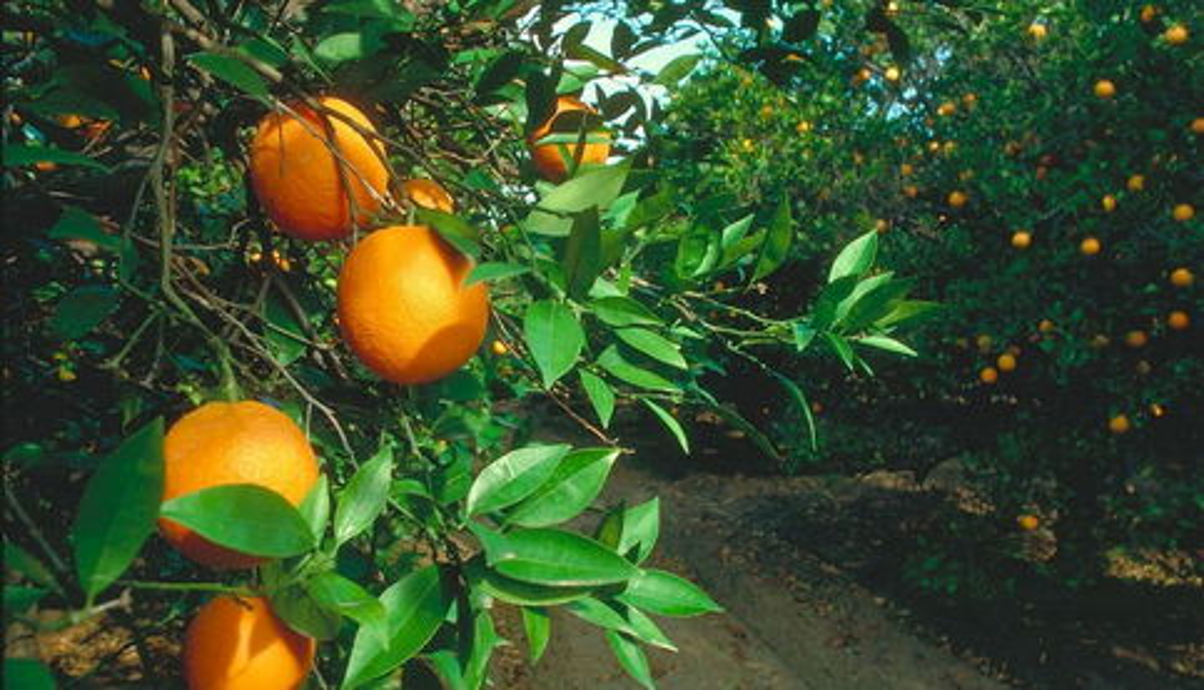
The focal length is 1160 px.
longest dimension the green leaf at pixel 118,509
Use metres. 0.076
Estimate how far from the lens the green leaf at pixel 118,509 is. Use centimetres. 46.9
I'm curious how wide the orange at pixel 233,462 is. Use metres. 0.077
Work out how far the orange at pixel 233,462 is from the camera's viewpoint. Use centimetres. 61.0
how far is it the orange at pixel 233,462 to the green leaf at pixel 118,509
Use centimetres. 14.1
